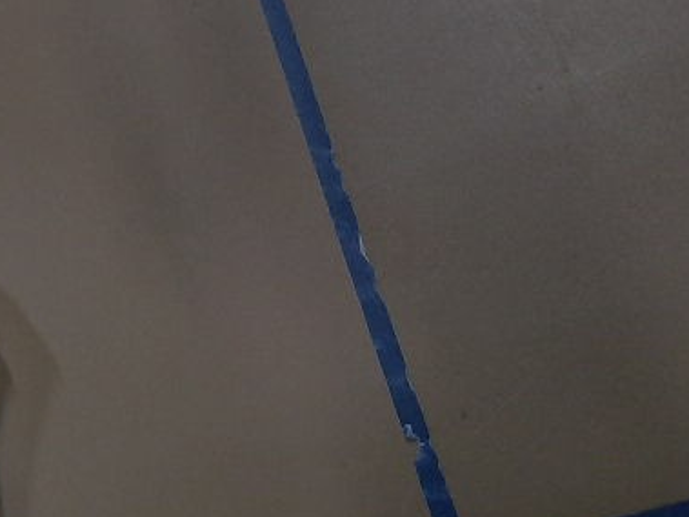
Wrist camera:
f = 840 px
How far does the spot at x=219, y=297 lie from the point of view of this shot? In centimetres, please. Approximately 36.7 centimetres.
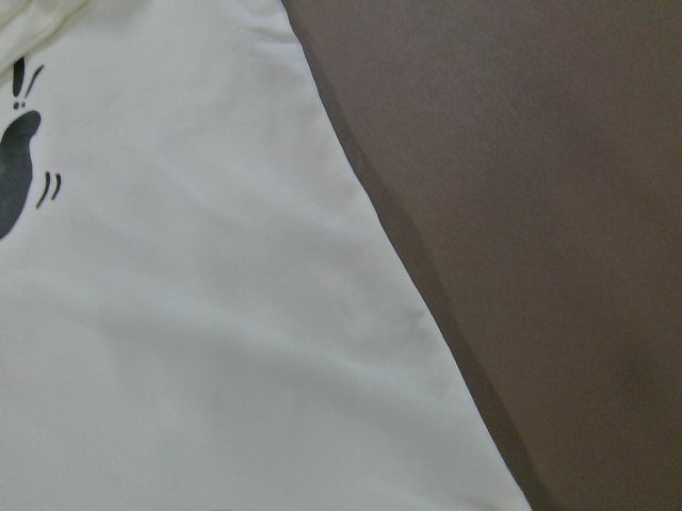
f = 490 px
How far does the spot at x=457, y=61 lie from the point of view of this shot? In centimetres, please. Approximately 21.7 centimetres.
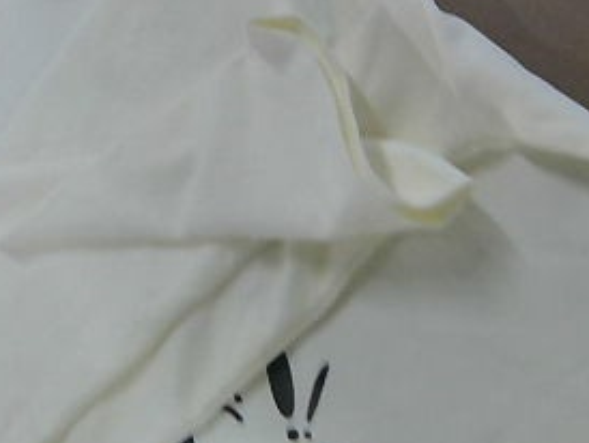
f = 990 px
How far does the spot at x=250, y=373 lie from the point of view of this shot? In centimetres, please. Approximately 35.0 centimetres.
